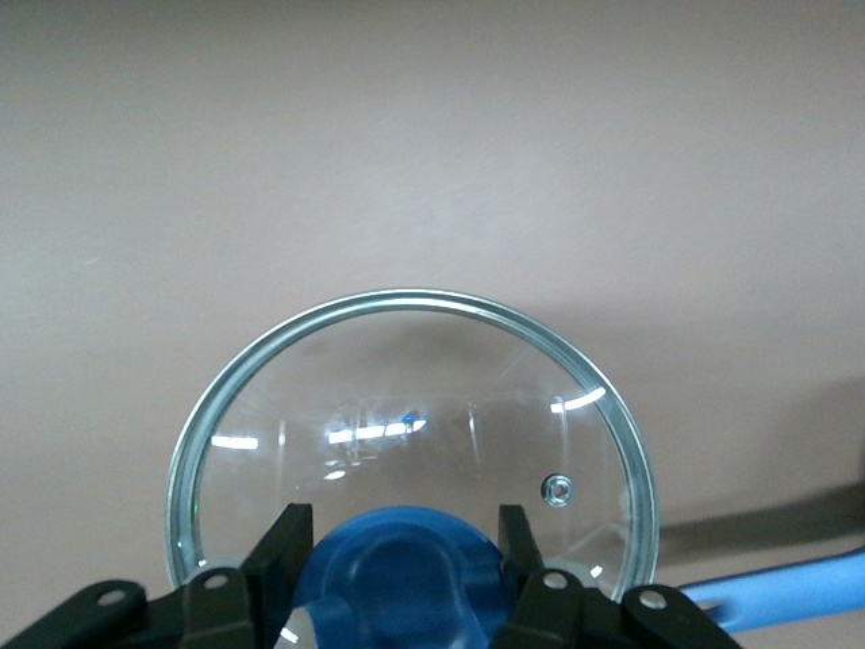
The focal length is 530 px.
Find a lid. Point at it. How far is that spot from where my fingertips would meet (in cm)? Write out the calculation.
Where the fingertips would meet: at (403, 528), depth ≈ 16.4 cm
Lid: at (437, 399), depth ≈ 37.0 cm
Ahead = object depth − fingertip depth = 37.0 − 16.4 = 20.6 cm
Right of the fingertips ≈ 1.1 cm
Down from the fingertips ≈ -1.4 cm
Total distance = √(ahead² + right² + down²) = √(20.6² + 1.1² + (-1.4)²) = 20.7 cm
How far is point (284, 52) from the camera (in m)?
0.351
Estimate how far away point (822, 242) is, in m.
0.348
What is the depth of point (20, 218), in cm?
36.9
